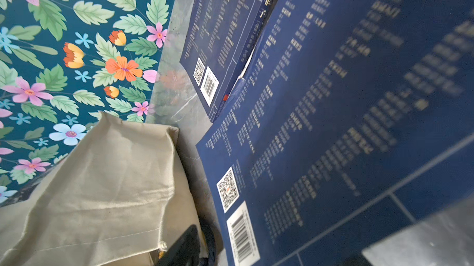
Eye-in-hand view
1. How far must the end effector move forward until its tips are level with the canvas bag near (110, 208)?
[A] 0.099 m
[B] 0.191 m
A
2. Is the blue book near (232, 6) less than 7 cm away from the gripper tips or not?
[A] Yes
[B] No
B
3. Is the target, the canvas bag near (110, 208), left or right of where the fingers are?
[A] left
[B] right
A
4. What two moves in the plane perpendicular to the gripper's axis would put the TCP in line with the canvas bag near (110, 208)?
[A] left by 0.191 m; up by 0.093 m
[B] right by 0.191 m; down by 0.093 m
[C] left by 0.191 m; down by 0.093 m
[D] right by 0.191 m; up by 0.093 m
C
